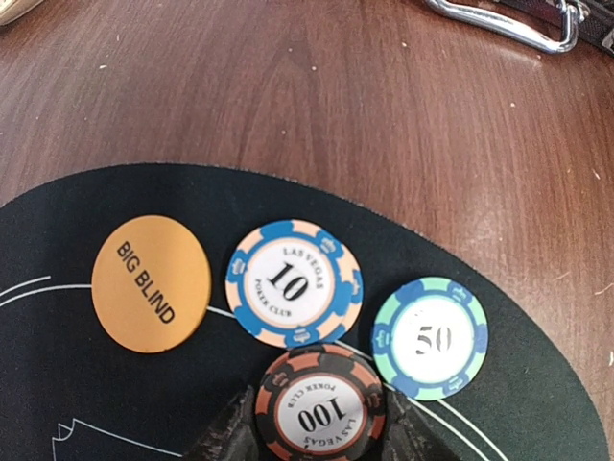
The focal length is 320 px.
Input: How far is the chip seen at (429, 340) from the end of the gripper fingers (centimeters)? Just the number.
Output: 4
